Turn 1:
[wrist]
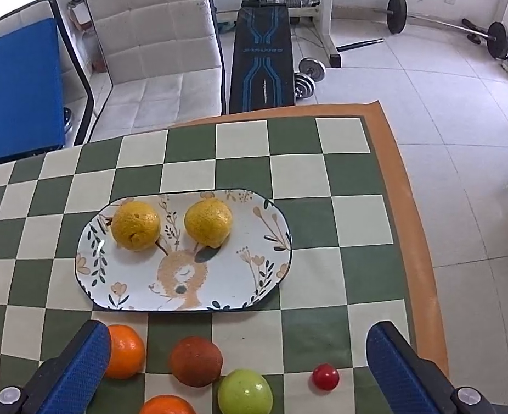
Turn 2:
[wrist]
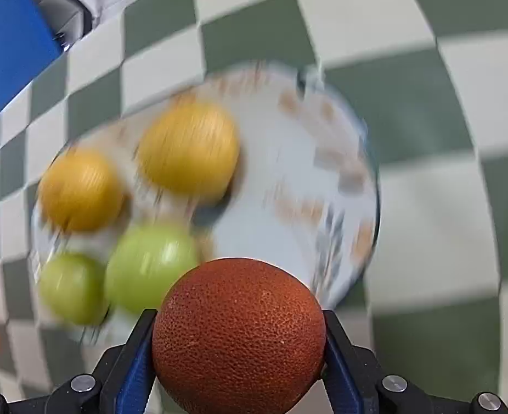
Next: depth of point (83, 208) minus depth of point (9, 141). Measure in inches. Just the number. -5.5
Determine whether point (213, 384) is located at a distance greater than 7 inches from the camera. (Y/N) N.
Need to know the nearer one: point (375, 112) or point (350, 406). point (350, 406)
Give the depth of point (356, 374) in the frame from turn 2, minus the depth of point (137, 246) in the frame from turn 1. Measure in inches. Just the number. -12.3
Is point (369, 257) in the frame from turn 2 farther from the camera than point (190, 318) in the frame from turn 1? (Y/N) N.
